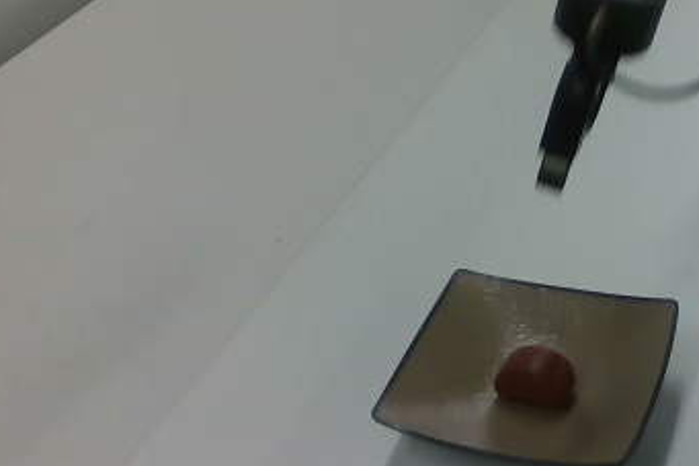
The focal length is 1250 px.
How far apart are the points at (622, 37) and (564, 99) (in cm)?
5.9
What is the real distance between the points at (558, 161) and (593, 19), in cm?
11.1
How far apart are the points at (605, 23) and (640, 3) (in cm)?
2.8
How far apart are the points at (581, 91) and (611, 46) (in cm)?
4.0
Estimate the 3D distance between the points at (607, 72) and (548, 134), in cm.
6.7
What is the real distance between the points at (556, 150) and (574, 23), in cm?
9.0
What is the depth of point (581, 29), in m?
0.87
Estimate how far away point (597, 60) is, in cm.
88.3
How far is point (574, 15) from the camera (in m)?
0.87
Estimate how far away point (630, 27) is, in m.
0.87
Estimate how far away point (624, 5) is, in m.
0.85
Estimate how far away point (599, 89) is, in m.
0.91
